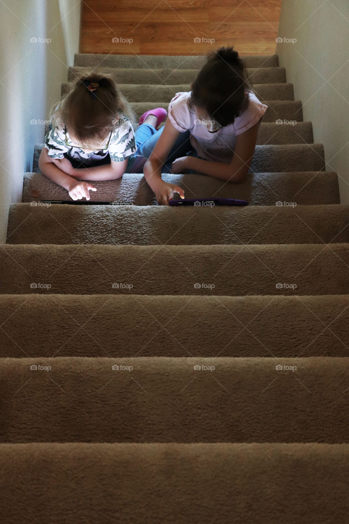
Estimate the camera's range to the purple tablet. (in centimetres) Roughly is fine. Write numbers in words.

two hundred twenty centimetres

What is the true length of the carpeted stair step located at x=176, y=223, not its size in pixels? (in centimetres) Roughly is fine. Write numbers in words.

ninety-five centimetres

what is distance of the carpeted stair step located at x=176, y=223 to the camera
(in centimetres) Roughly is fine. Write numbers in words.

two hundred ten centimetres

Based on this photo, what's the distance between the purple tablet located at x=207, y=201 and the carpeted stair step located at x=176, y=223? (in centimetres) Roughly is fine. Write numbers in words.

fifteen centimetres

